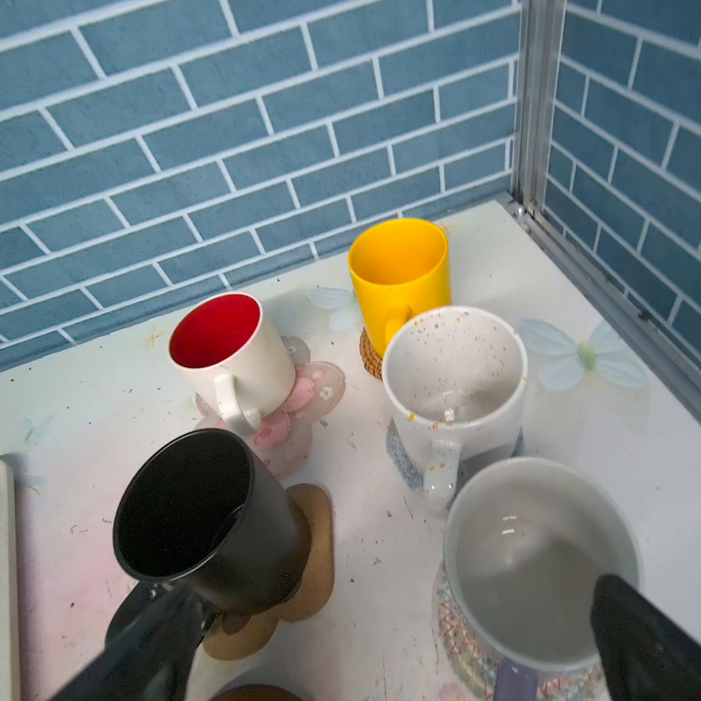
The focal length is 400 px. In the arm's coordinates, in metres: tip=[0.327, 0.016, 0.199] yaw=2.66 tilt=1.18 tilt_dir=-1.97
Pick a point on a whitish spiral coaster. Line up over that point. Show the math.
Whitish spiral coaster: pixel (453, 632)
Spot straight below the gripper: (448, 680)
Gap right in the image ~ 0.005 m
Gap up in the image ~ 0.022 m
Image right, in the arm's axes = (cos(yaw), sin(yaw)) = (cos(2.66), sin(2.66)) = (-0.886, 0.463)
Image up, in the arm's axes = (-sin(yaw), cos(yaw)) = (-0.463, -0.886)
Move = gap right * image right + gap up * image up = 0.005 * (-0.886, 0.463) + 0.022 * (-0.463, -0.886) = (-0.015, -0.017) m
Goal = tip + move = (0.327, 0.016) + (-0.015, -0.017) = (0.312, -0.001) m
Length of the move = sqrt((-0.015)**2 + (-0.017)**2) = 0.023 m
Lined up to begin with (within 0.02 m)? 0.023 >= 0.02, so no
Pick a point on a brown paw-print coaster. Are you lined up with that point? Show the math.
Brown paw-print coaster: pixel (317, 556)
Spot straight below the gripper: (448, 680)
Gap right in the image ~ -0.087 m
Gap up in the image ~ 0.067 m
Image right, in the arm's axes = (cos(yaw), sin(yaw)) = (cos(2.66), sin(2.66)) = (-0.886, 0.463)
Image up, in the arm's axes = (-sin(yaw), cos(yaw)) = (-0.463, -0.886)
Move = gap right * image right + gap up * image up = -0.087 * (-0.886, 0.463) + 0.067 * (-0.463, -0.886) = (0.046, -0.100) m
Goal = tip + move = (0.327, 0.016) + (0.046, -0.100) = (0.373, -0.084) m
Length of the move = sqrt(0.046**2 + (-0.100)**2) = 0.110 m
Lined up (within 0.02 m)? 0.110 >= 0.02, so no
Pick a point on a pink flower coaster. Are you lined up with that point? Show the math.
Pink flower coaster: pixel (305, 393)
Spot straight below the gripper: (448, 680)
Gap right in the image ~ -0.118 m
Gap up in the image ~ 0.208 m
Image right, in the arm's axes = (cos(yaw), sin(yaw)) = (cos(2.66), sin(2.66)) = (-0.886, 0.463)
Image up, in the arm's axes = (-sin(yaw), cos(yaw)) = (-0.463, -0.886)
Move = gap right * image right + gap up * image up = -0.118 * (-0.886, 0.463) + 0.208 * (-0.463, -0.886) = (0.008, -0.239) m
Goal = tip + move = (0.327, 0.016) + (0.008, -0.239) = (0.335, -0.223) m
Length of the move = sqrt(0.008**2 + (-0.239)**2) = 0.239 m
Lined up (within 0.02 m)? 0.239 >= 0.02, so no
